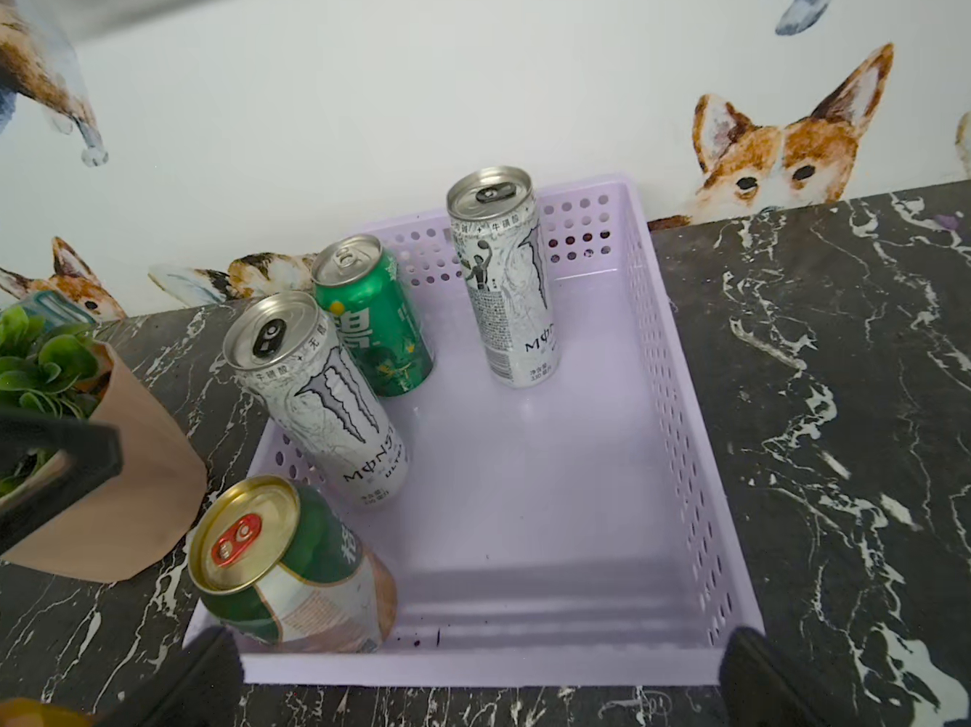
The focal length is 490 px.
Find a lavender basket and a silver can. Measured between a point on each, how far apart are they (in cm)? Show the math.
Lavender basket: at (571, 573), depth ≈ 29.0 cm
Silver can: at (494, 223), depth ≈ 28.4 cm
Gap across the image ≈ 19.8 cm
Depth gap = 29.0 - 28.4 = 0.6 cm
Total distance = √(gap across the image² + depth gap²) = √(19.8² + 0.6²) = 19.8 cm
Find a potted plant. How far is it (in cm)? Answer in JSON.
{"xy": [19, 364], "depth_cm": 29.5}
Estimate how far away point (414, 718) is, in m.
0.266
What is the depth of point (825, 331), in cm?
35.3
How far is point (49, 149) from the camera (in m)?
0.505
